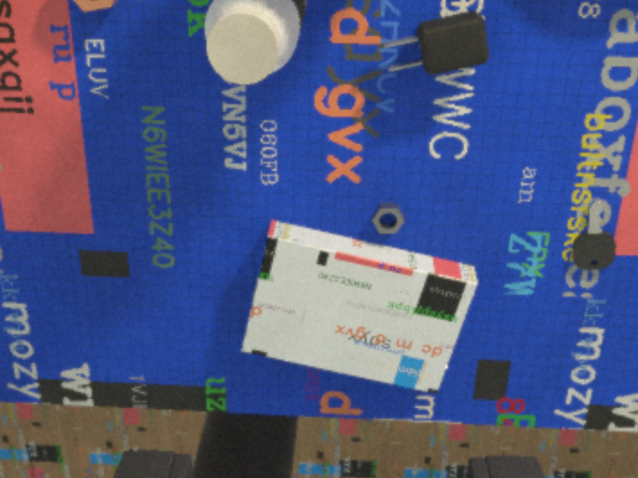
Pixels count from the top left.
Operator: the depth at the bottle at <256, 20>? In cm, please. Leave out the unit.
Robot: 35.7
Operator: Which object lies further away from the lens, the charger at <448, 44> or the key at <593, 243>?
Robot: key
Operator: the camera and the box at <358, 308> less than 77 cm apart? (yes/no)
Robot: yes
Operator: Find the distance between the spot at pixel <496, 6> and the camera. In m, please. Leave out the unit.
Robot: 0.452
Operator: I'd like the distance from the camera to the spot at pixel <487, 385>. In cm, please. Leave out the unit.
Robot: 56.1
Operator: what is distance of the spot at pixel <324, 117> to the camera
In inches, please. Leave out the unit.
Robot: 19.0
